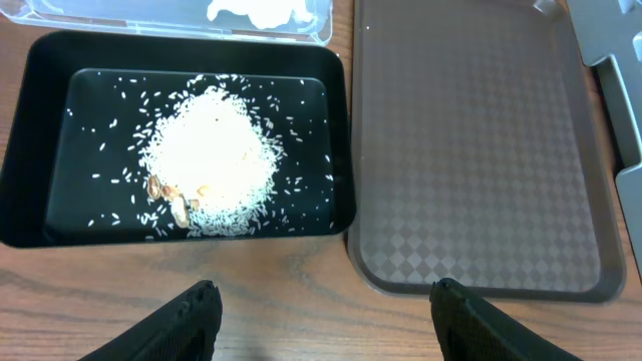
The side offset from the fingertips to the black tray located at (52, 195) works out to 23.1 centimetres left.
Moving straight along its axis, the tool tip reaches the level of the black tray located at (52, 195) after 17.0 centimetres.
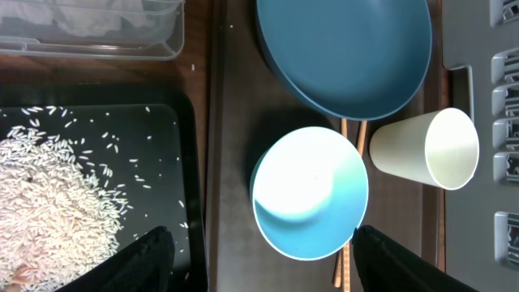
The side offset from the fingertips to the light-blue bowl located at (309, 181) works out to 5.2 centimetres right.
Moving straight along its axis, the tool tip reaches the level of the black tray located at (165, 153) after 13.9 centimetres.
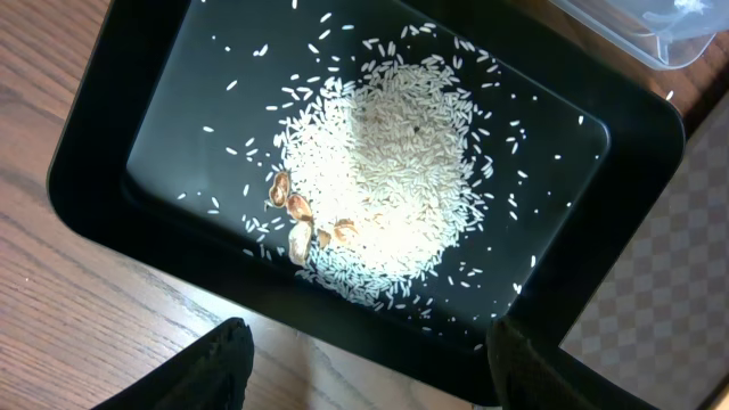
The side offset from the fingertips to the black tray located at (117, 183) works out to 14.0 centimetres left.
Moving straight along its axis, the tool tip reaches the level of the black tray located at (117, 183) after 12.0 centimetres.
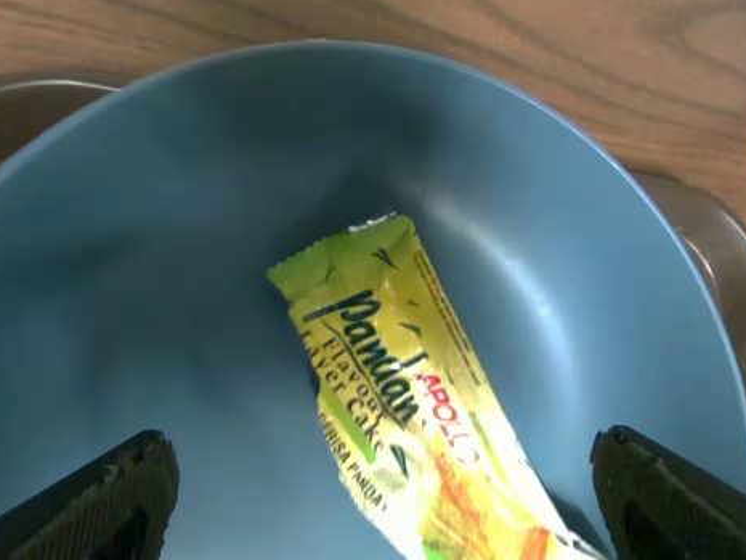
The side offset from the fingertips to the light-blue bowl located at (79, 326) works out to 7.1 centimetres left.
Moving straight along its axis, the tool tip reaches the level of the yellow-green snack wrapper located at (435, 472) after 3.0 centimetres.
